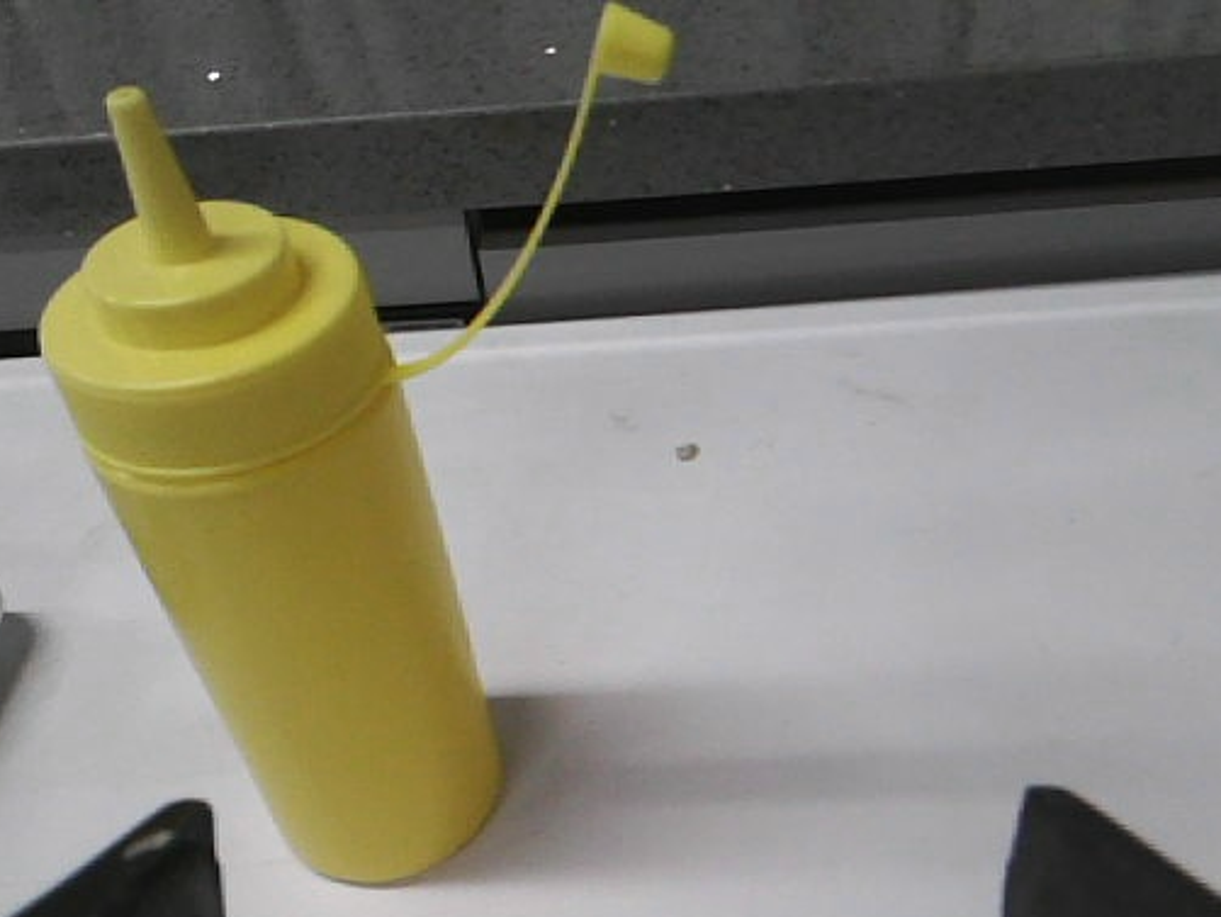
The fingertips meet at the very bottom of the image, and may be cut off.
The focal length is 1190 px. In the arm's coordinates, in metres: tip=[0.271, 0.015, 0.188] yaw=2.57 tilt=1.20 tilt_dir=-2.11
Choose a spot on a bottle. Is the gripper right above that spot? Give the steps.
Bottle: pixel (224, 370)
Going straight down, the gripper lands: below the image
Offset right in the image ≈ -0.071 m
Offset up in the image ≈ 0.112 m
Image right, in the arm's axes = (cos(yaw), sin(yaw)) = (cos(2.57), sin(2.57)) = (-0.841, 0.541)
Image up, in the arm's axes = (-sin(yaw), cos(yaw)) = (-0.541, -0.841)
Move = offset right × image right + offset up × image up = -0.071 × (-0.841, 0.541) + 0.112 × (-0.541, -0.841) = (-0.001, -0.133) m
New position = tip + move = (0.271, 0.015) + (-0.001, -0.133) = (0.270, -0.118) m
Length of the move = √((-0.001)² + (-0.133)²) = 0.133 m
Lined up (within 0.02 m)? 0.133 ≥ 0.02, so no
